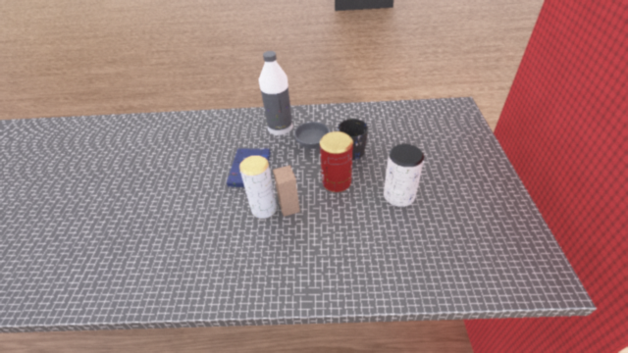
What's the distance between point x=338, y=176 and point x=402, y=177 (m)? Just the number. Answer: 0.135
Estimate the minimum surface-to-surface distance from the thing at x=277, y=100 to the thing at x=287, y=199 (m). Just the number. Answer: 0.228
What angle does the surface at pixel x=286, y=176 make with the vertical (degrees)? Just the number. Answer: 88
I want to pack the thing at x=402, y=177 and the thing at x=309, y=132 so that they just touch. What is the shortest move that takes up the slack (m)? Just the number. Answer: 0.198
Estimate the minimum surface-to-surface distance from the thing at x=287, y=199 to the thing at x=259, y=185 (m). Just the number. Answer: 0.007
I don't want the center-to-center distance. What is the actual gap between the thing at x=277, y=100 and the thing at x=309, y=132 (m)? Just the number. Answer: 0.026
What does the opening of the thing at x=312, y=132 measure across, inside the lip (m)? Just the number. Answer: 0.085
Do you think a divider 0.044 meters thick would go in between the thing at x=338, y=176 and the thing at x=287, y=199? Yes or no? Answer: yes
